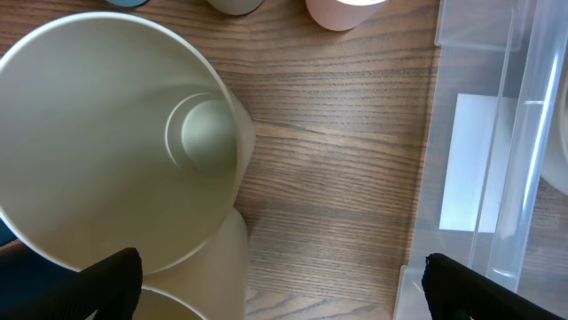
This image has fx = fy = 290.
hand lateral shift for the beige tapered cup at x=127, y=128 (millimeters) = left 99
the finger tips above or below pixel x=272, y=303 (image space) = above
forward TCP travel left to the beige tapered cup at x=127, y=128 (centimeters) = 10.1
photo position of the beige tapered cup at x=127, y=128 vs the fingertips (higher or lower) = higher
